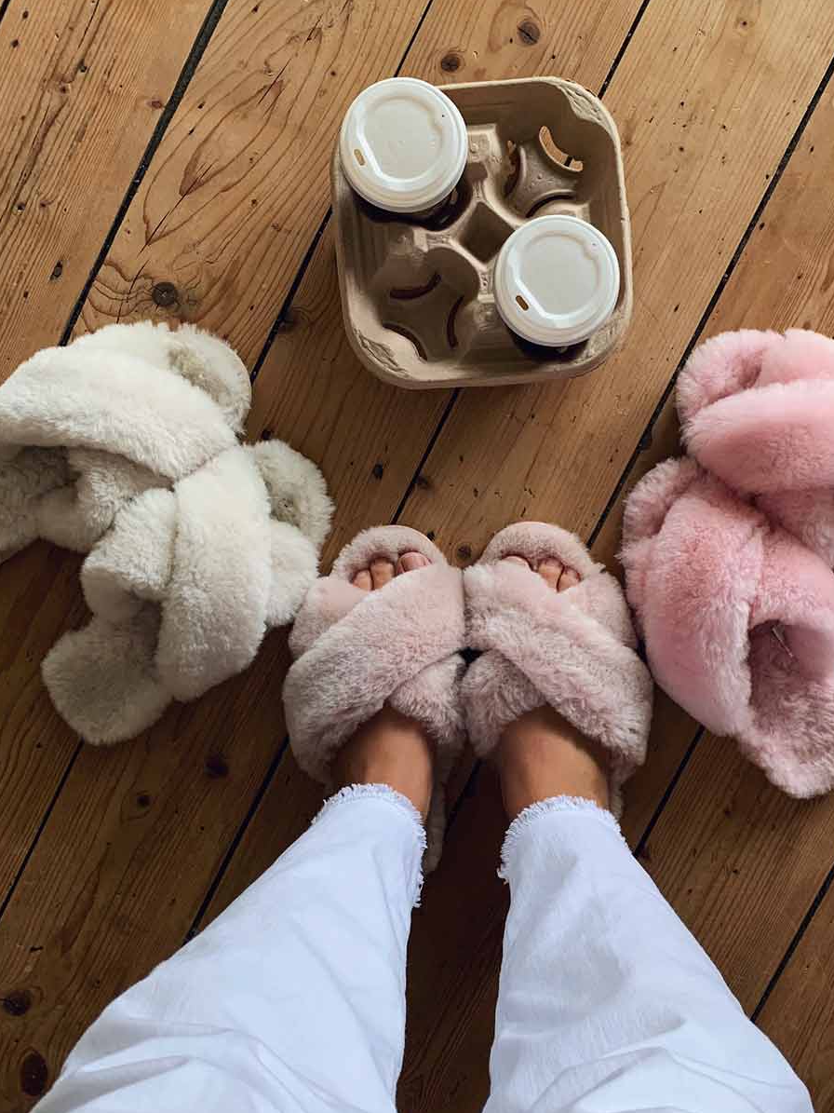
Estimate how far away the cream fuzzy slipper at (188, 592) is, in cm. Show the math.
Edge pixels: (42, 682), (332, 505)
Actual span across the view ~ 26.2 cm
Span in the image = sqrt((332 - 42)**2 + (682 - 505)**2) = 340 px
Focal length ~ 920 px
Distance from the camera = focal length * actual span / span in the image = 920 * 26.2 / 340 = 70.9 cm
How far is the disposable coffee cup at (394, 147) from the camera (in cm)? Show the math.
Edge pixels: (402, 77), (402, 216)
Actual span across the view ~ 9.7 cm
Span in the image = 216 - 77 = 139 px
Distance from the camera = focal length * actual span / span in the image = 920 * 9.7 / 139 = 64.2 cm
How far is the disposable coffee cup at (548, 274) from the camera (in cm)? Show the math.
Edge pixels: (555, 213), (556, 350)
Actual span across the view ~ 9.6 cm
Span in the image = sqrt((556 - 555)**2 + (350 - 213)**2) = 137 px
Distance from the camera = focal length * actual span / span in the image = 920 * 9.6 / 137 = 64.5 cm
